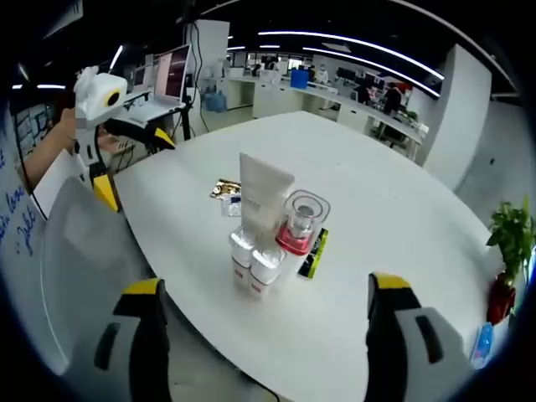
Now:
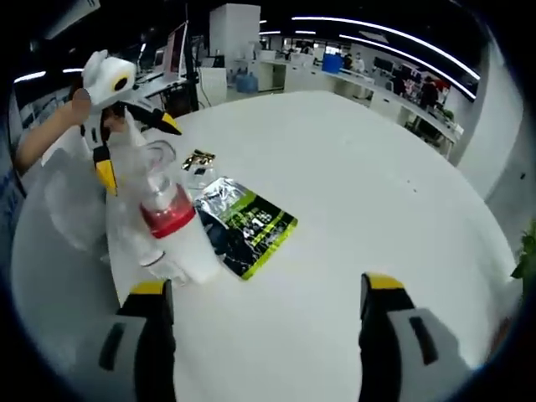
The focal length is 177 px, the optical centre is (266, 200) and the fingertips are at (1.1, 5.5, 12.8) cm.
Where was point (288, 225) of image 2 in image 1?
[322, 237]
